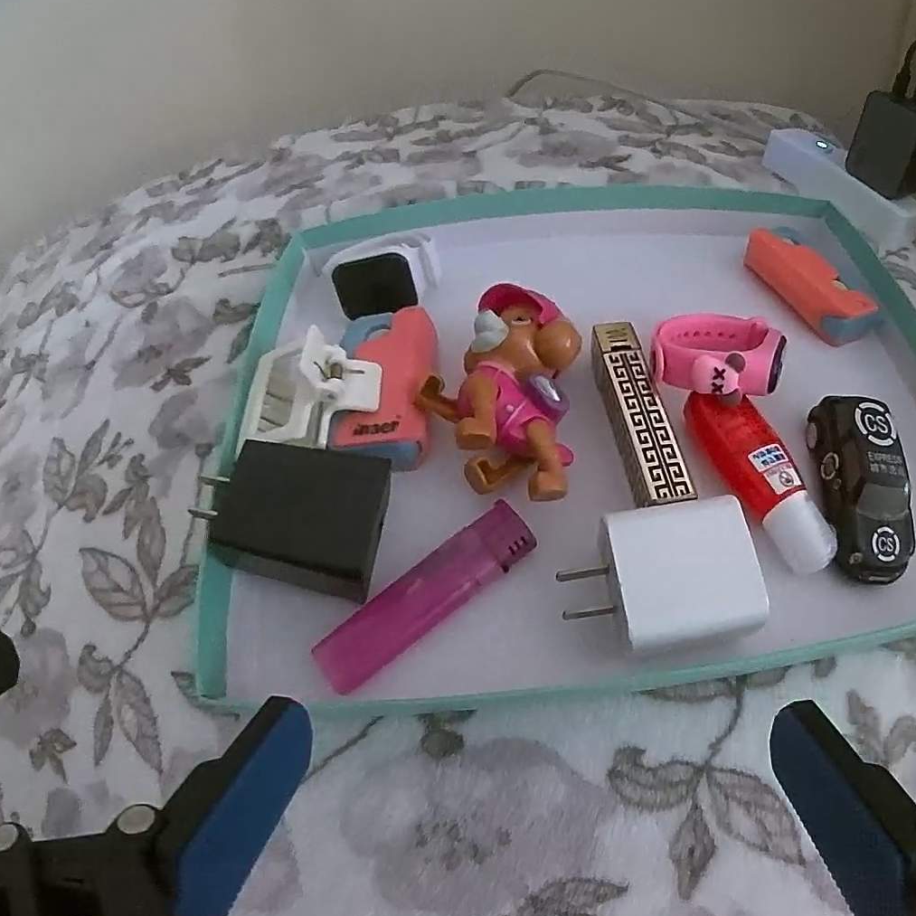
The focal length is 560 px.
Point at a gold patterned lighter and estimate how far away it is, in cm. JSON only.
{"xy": [659, 478], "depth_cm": 16.9}
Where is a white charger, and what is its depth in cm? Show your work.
Position in the image: (684, 572)
Edges: (646, 508), (673, 647)
Size in pixels = √((673 - 646)² + (647 - 508)²) = 142 px
True size ≈ 4.0 cm
Distance = focal length × true size / size in pixels = 560 × 4.0 / 142 = 15.8 cm
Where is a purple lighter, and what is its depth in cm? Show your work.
Position in the image: (498, 540)
Edges: (325, 674), (523, 520)
Size in pixels = √((523 - 325)² + (674 - 520)²) = 251 px
True size ≈ 7.9 cm
Distance = focal length × true size / size in pixels = 560 × 7.9 / 251 = 17.6 cm
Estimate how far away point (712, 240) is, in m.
0.25
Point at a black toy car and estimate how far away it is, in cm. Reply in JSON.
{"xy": [854, 446], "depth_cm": 16.6}
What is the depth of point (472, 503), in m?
0.19
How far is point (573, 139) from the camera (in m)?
0.32
